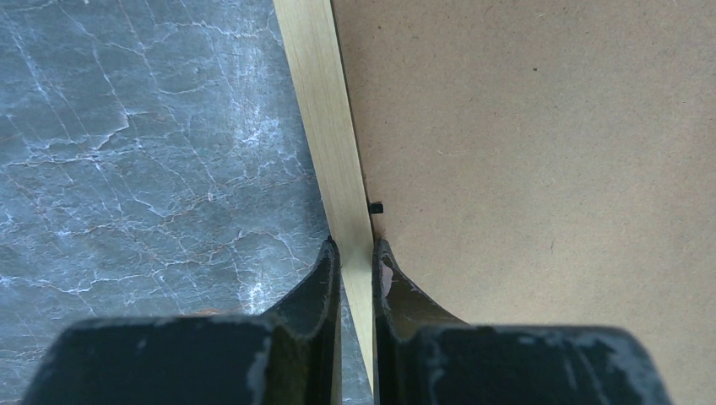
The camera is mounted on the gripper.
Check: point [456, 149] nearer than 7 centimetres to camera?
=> no
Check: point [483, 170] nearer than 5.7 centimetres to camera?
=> no
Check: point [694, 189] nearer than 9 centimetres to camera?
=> no
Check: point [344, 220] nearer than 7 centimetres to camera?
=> no
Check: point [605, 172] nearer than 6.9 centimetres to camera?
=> no
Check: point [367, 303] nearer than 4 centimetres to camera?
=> no
